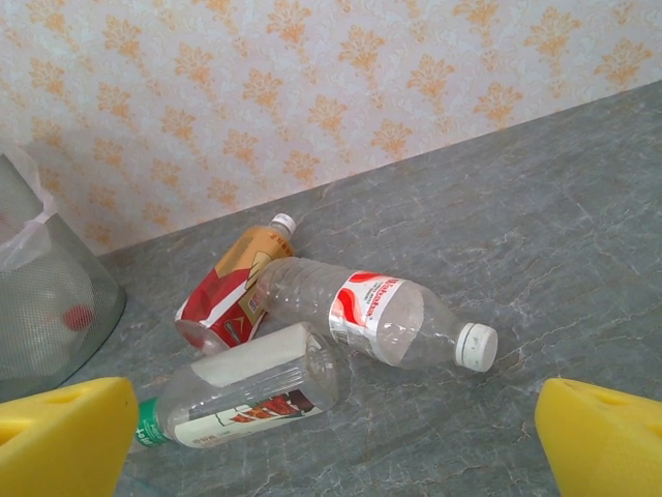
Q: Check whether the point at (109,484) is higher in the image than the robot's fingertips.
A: nope
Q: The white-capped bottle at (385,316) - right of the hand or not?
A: yep
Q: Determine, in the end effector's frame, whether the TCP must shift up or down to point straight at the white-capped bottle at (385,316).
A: down
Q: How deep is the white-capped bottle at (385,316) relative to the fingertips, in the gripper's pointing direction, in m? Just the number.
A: 0.178
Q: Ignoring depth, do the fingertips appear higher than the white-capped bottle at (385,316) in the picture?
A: nope
